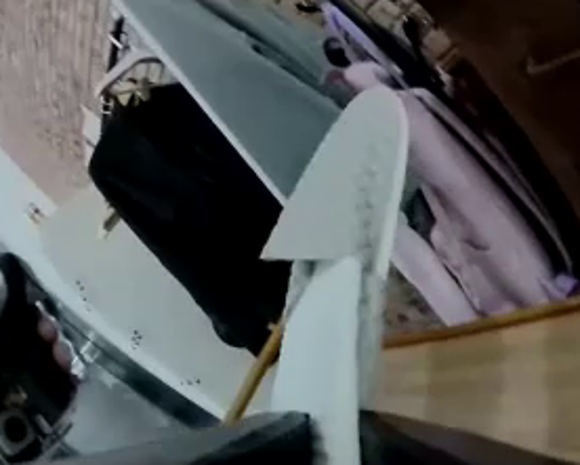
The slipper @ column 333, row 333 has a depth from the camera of 0.11 metres.
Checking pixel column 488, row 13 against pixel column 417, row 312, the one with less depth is pixel column 488, row 13.
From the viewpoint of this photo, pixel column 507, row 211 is 0.37 metres away.
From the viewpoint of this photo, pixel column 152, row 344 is 1.69 metres away.
